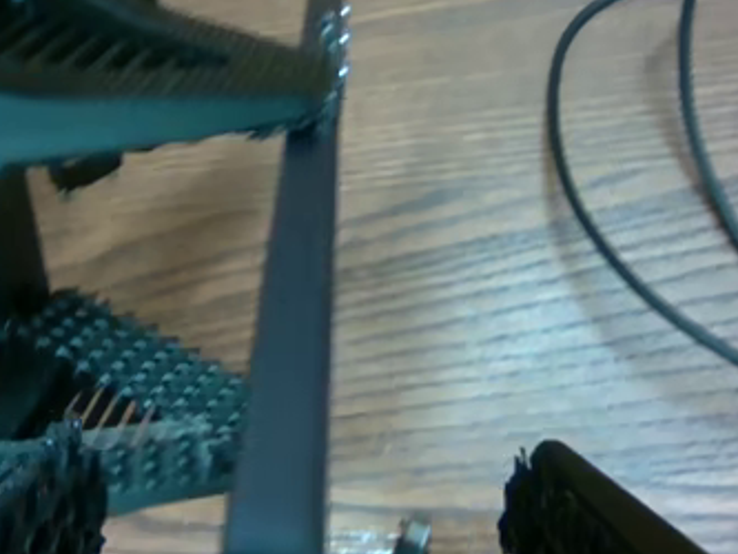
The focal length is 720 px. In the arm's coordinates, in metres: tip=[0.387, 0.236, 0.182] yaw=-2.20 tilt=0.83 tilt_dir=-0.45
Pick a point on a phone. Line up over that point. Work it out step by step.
Phone: pixel (289, 262)
Spot straight below the gripper: (322, 476)
Error right in the image ≈ 0.001 m
Error up in the image ≈ 0.022 m
Image right, in the arm's axes = (cos(yaw), sin(yaw)) = (cos(-2.20), sin(-2.20)) = (-0.589, -0.808)
Image up, in the arm's axes = (-sin(yaw), cos(yaw)) = (0.808, -0.589)
Move = error right · image right + error up · image up = 0.001 · (-0.589, -0.808) + 0.022 · (0.808, -0.589) = (0.017, -0.014) m
Goal = tip + move = (0.387, 0.236) + (0.017, -0.014) = (0.404, 0.222) m
Length of the move = √(0.017² + (-0.014)²) = 0.022 m
Lined up before the move (within 0.02 m)? 0.022 ≥ 0.02, so no
